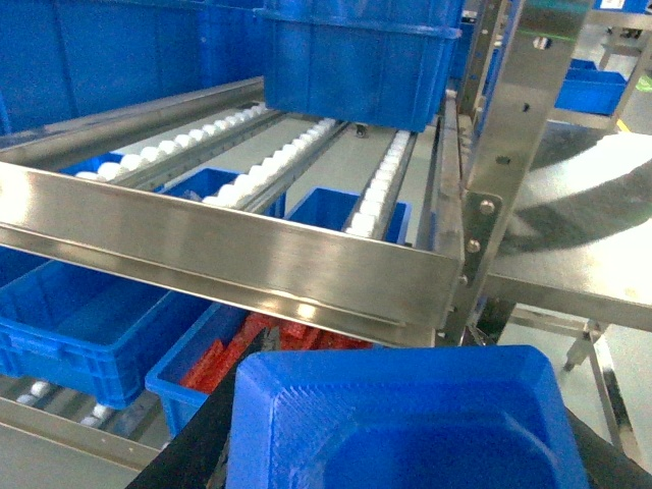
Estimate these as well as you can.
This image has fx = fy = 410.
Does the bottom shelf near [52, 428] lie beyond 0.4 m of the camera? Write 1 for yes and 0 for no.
1
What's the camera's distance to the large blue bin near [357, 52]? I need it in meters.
About 0.697 m.
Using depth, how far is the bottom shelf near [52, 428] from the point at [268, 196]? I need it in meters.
My estimate is 0.651 m.
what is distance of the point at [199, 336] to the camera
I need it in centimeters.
The camera is 76.0 cm from the point at [199, 336].
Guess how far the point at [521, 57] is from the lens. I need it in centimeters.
The camera is 32.5 cm from the point at [521, 57].
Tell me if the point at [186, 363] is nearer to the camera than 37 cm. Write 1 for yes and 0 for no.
0
